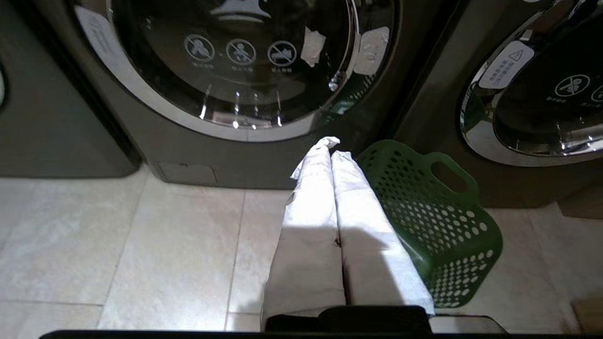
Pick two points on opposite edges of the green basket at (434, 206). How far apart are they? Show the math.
Real span: about 37.2 cm
Edges: (400, 143), (479, 286)
Apparent span = sqrt((479 - 400)^2 + (286 - 143)^2) = 163 px
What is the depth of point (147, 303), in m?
0.824
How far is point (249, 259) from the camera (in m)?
0.909
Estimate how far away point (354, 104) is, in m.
0.677
